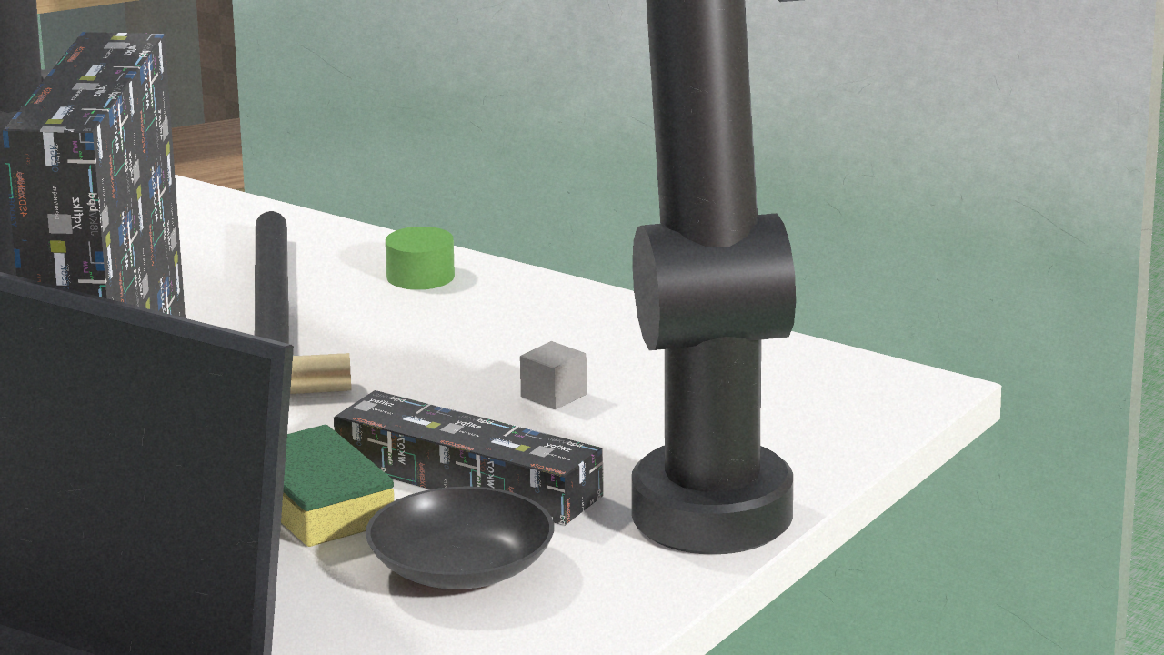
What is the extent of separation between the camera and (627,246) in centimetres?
257.2

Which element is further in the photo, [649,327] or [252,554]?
[649,327]

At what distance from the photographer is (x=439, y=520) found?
6.428ft

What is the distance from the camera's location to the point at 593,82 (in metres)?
2.532

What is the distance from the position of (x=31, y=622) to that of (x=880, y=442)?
59.2cm

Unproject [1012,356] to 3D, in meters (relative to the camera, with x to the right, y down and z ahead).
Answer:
(0.335, 0.022, 2.391)

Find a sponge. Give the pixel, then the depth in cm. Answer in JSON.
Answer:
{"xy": [329, 487], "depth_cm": 195.8}

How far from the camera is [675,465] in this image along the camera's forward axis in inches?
76.53

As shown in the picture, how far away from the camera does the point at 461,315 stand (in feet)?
7.485

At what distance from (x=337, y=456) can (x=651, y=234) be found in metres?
0.271

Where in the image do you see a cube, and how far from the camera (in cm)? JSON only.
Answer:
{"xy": [553, 375], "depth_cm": 212.0}

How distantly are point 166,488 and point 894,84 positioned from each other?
821 millimetres

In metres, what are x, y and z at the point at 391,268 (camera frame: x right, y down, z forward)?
(-0.144, -0.044, 2.330)

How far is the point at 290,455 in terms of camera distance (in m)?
2.000

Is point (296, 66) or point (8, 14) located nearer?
point (8, 14)

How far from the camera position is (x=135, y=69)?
188.7 cm

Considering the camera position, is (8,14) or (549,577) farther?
(8,14)

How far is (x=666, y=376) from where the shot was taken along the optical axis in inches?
76.09

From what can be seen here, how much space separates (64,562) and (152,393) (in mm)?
129
